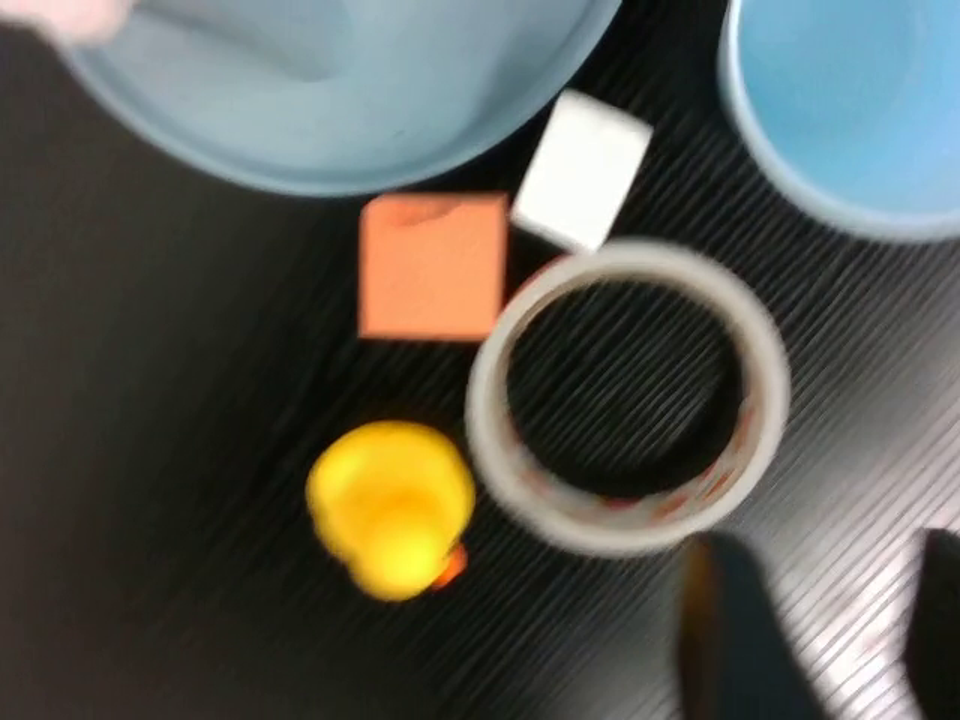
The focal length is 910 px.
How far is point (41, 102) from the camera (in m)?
0.286
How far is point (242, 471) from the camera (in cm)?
30.3
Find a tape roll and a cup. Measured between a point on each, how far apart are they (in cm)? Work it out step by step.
Tape roll: at (572, 518), depth ≈ 28.2 cm
Cup: at (842, 89), depth ≈ 26.6 cm
Offset in the image plane ≈ 14.8 cm
Depth offset = 28.2 - 26.6 = 1.6 cm
Straight-line distance = √(offset in the image plane² + depth offset²) = √(14.8² + 1.6²) = 14.9 cm
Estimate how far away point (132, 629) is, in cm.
31.5
